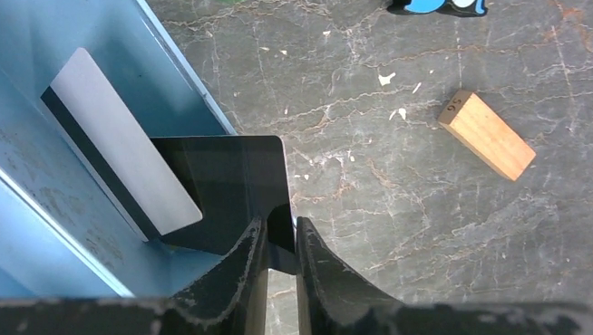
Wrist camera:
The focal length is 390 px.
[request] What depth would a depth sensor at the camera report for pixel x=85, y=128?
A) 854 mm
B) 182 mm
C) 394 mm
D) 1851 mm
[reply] B)
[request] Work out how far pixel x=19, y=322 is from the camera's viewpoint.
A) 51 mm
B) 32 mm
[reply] B)
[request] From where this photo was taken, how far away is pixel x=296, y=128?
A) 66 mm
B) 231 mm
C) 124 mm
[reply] B)
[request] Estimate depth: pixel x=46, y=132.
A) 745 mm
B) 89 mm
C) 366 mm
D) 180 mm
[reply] D)
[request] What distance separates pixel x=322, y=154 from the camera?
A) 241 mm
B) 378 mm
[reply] A)
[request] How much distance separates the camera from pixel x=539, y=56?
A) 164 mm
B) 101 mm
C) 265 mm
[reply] C)
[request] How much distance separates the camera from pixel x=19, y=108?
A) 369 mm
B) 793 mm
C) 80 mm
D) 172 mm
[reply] D)
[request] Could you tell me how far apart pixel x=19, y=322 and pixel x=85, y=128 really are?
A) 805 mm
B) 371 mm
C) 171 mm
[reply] C)
